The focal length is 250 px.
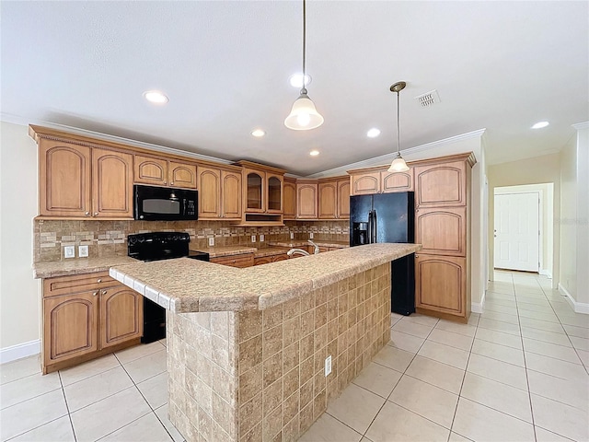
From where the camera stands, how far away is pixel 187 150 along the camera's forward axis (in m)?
3.68

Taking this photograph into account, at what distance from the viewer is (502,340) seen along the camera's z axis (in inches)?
106

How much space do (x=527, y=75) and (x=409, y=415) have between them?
2.68 metres

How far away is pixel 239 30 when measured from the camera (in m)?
1.44

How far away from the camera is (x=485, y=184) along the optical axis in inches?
171

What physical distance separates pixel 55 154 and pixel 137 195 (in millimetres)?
756

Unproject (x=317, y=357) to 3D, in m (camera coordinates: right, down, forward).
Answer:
(0.14, 0.87, 1.59)

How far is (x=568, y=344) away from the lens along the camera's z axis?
2.59 m

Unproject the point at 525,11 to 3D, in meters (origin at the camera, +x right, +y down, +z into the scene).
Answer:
(1.26, -1.15, 1.37)

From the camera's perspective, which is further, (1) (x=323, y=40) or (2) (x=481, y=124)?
(2) (x=481, y=124)

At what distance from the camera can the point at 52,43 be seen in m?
1.49

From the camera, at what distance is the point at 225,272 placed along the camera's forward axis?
131 centimetres

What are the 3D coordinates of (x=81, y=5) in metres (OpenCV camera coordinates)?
(-1.06, -1.07, 1.25)

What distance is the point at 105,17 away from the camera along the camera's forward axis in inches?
51.9

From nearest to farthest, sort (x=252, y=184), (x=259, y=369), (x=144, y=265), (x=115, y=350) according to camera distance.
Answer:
(x=259, y=369), (x=144, y=265), (x=115, y=350), (x=252, y=184)

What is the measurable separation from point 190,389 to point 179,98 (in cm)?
219

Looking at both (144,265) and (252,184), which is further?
(252,184)

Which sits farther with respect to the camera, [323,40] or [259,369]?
[323,40]

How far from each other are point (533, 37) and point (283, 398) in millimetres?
2616

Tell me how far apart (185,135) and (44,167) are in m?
1.36

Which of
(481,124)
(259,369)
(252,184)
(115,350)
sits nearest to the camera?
(259,369)

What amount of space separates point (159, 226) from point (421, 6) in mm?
3443

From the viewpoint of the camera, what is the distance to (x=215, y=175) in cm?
364
